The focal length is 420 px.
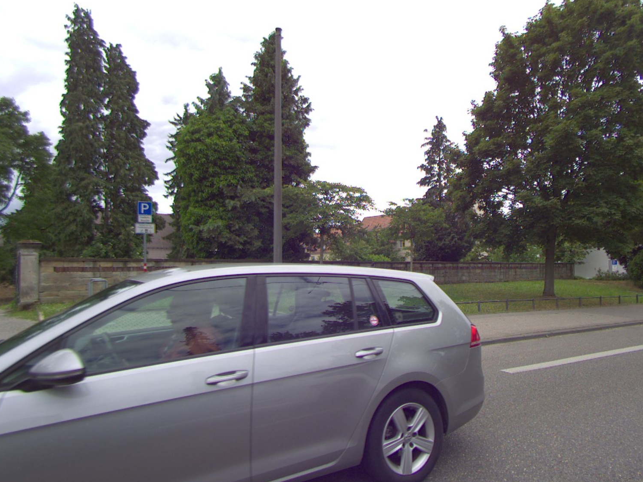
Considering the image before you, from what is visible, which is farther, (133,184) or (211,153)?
(133,184)

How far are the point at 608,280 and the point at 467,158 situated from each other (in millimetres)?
15845

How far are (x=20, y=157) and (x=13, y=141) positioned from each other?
143cm

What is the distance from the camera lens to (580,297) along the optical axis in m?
16.7

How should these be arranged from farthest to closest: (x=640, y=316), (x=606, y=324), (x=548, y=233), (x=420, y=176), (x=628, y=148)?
(x=420, y=176)
(x=548, y=233)
(x=628, y=148)
(x=640, y=316)
(x=606, y=324)

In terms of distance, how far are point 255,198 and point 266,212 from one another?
53.1 inches

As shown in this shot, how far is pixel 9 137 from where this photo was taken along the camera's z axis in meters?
36.0

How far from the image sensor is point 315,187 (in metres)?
16.0

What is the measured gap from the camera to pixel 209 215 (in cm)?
1756

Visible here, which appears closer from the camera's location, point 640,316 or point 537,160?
point 640,316

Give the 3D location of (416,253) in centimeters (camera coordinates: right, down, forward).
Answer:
(574, 70, 2535)

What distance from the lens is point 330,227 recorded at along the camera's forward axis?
1792 centimetres

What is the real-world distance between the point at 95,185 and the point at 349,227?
73.7 ft

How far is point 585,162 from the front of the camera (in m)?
14.2

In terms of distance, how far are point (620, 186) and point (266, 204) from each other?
44.8ft

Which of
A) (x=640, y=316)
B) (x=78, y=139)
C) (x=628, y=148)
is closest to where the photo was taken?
(x=640, y=316)

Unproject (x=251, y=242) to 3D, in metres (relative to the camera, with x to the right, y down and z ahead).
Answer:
(-2.96, 0.08, 18.26)

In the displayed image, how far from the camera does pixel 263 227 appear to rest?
19524mm

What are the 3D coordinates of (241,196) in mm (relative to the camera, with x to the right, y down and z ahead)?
(-3161, -1725, 17189)

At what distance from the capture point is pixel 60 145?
1230 inches

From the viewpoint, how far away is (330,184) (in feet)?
53.4

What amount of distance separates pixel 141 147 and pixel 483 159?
28.2 metres

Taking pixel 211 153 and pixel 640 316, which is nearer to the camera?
pixel 640 316
